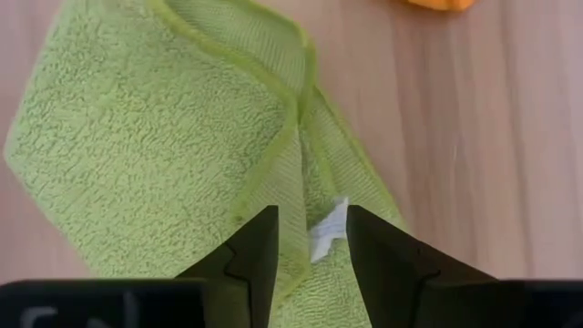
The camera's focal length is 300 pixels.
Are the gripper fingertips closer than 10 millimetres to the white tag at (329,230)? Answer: no
